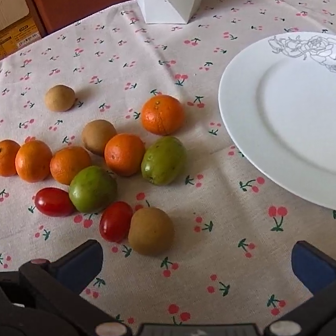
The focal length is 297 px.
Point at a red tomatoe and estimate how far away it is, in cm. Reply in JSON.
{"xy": [115, 221], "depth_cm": 17.3}
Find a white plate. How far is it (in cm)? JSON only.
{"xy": [332, 128], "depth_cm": 21.1}
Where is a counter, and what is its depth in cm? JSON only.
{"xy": [281, 264], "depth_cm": 16.6}
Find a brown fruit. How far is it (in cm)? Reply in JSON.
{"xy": [150, 230], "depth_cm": 16.2}
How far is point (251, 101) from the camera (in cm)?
22.5
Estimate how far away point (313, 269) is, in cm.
11.0
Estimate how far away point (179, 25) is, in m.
0.328
